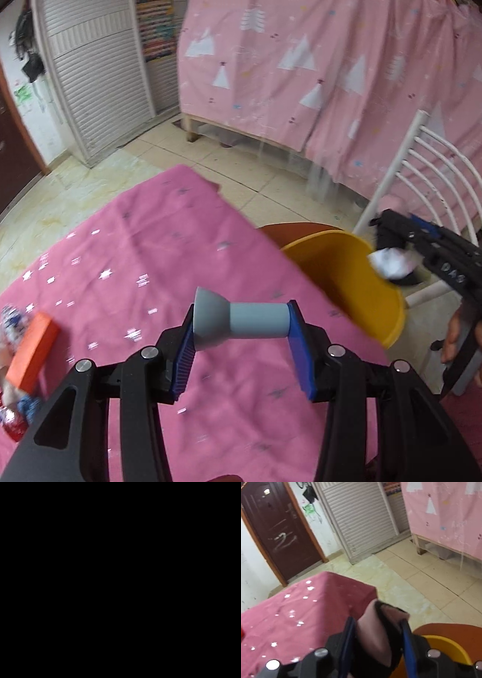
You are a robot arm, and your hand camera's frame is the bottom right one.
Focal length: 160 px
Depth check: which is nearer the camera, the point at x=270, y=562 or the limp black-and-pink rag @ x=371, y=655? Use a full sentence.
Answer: Of the limp black-and-pink rag @ x=371, y=655 and the point at x=270, y=562, the one nearer the lens is the limp black-and-pink rag @ x=371, y=655.
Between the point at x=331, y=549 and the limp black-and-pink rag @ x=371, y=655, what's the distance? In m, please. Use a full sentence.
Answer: A string stretched from the point at x=331, y=549 to the limp black-and-pink rag @ x=371, y=655 would measure 2.616 m.
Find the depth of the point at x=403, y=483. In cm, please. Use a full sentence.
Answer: The depth of the point at x=403, y=483 is 131.7 cm.
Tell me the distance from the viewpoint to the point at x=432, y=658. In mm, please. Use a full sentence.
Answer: Along the camera's viewing axis, the point at x=432, y=658 is 68 mm out.
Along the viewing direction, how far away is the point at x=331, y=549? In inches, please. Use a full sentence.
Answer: Measured from the camera, the point at x=331, y=549 is 102.4 in away.
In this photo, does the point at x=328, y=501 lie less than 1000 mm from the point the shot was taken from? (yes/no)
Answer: No.
